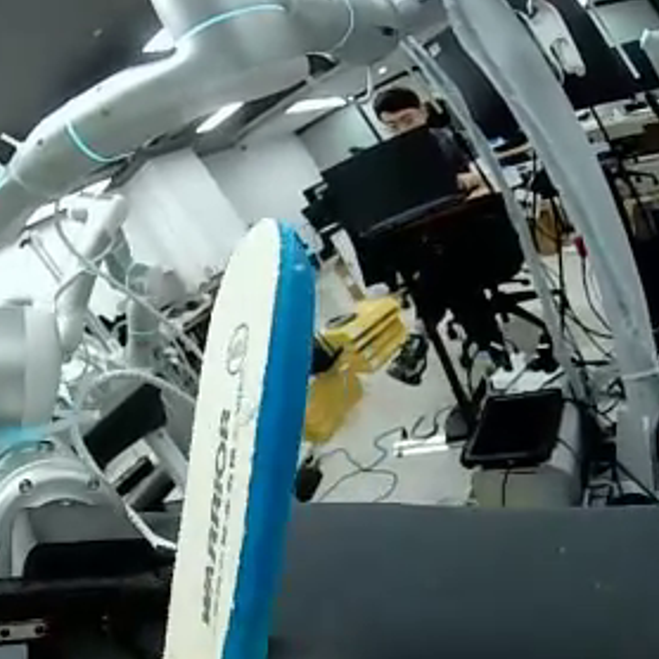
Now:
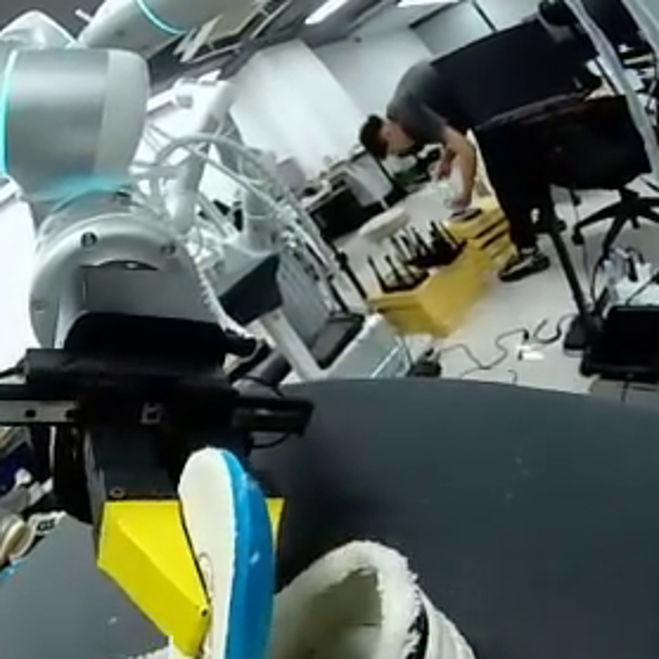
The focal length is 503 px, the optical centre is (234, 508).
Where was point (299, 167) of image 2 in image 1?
[181, 279]
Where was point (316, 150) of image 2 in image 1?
[198, 262]
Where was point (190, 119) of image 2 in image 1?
[84, 234]
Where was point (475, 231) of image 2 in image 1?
[351, 335]
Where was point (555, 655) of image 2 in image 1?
out of view
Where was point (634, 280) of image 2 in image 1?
[509, 370]
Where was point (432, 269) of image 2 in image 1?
[310, 376]
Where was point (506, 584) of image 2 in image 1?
out of view
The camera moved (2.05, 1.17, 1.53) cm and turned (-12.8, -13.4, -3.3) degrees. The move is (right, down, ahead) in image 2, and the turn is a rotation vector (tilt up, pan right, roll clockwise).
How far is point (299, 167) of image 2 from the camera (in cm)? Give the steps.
Match in image 1: (181, 279)
Lens distortion: too large to triangulate
Depth by eye ~ 470.8 cm
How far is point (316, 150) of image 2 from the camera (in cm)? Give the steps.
Match in image 1: (198, 262)
Lens distortion: too large to triangulate
Depth by eye ~ 469.2 cm
